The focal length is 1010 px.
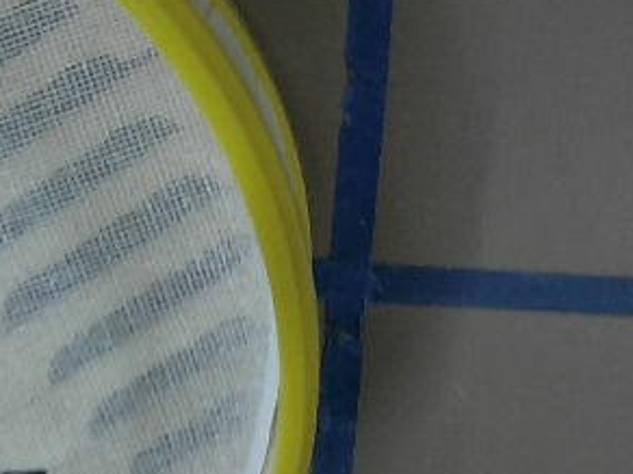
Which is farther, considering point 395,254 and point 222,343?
point 395,254

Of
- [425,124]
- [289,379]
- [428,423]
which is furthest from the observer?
[428,423]

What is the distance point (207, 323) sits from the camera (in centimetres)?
21.3

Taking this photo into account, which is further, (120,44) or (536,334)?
(536,334)

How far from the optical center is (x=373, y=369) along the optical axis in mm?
253

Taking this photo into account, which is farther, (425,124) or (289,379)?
(425,124)

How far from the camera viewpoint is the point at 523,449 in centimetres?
26.2

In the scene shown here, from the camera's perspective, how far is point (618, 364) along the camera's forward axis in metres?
0.25

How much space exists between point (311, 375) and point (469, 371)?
0.242ft

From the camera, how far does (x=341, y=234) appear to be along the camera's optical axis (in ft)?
0.79

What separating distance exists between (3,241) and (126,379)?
0.04 metres

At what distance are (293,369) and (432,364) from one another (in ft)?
0.24

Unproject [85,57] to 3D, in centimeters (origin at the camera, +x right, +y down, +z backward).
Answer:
(-4.5, -3.5, -19.3)

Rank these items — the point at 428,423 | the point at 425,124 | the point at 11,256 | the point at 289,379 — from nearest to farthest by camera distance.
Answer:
the point at 289,379, the point at 11,256, the point at 425,124, the point at 428,423

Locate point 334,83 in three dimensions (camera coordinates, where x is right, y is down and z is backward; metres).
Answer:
(0.004, -0.035, -0.228)

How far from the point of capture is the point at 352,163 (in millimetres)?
235

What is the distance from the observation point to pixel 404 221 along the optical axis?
0.24 m

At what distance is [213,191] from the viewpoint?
20.3 centimetres

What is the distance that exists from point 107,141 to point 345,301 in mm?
75

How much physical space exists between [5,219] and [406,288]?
95 mm

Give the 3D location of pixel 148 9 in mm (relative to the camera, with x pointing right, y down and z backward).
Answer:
(-27, -37, -159)

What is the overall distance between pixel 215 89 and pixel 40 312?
0.254 ft

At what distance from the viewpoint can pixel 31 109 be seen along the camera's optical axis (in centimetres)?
19.9
